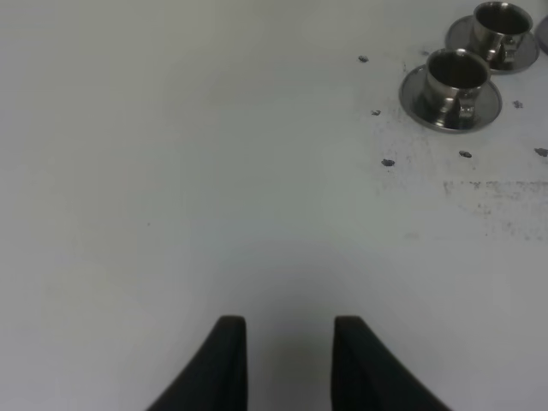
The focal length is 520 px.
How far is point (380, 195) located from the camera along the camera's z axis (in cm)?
44.3

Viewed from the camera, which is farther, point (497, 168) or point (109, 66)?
point (109, 66)

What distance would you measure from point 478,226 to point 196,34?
0.350 metres

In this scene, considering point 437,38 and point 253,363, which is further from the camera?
point 437,38

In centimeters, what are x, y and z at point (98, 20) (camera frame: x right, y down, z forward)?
(-19.8, -20.7, 57.5)

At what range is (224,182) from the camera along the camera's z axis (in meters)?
0.449

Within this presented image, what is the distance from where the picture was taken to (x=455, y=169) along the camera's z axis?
461 millimetres

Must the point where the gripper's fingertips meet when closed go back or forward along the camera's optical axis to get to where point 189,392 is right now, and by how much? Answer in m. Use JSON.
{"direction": "back", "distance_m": 0.037}

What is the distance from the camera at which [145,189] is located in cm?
44.4

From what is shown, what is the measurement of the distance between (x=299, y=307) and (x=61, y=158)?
251 mm

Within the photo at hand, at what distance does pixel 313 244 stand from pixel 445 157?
15.2 cm

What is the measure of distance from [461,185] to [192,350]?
26.3cm

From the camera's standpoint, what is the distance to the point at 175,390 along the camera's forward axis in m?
0.088

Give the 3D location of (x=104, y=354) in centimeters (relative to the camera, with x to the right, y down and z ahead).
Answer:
(-12.1, 10.1, 36.3)

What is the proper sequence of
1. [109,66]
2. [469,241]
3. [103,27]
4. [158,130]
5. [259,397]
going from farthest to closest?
[103,27]
[109,66]
[158,130]
[469,241]
[259,397]

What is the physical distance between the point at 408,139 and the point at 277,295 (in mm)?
198

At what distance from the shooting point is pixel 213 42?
0.557 meters

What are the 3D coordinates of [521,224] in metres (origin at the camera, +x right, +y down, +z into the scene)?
(0.197, 0.013, 0.427)

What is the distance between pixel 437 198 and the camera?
0.442 metres

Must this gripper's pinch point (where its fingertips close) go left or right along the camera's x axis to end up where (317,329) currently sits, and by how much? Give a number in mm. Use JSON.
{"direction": "right", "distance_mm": 24}

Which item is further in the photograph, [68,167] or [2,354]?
[68,167]

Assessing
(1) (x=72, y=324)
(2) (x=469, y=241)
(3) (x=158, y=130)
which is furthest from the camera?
(3) (x=158, y=130)

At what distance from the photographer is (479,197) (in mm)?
443

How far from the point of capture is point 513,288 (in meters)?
0.394

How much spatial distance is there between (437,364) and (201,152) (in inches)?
10.30

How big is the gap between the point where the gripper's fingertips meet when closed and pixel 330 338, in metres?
0.257

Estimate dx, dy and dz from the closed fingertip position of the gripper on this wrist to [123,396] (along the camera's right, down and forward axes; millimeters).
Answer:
(-106, 94, 223)
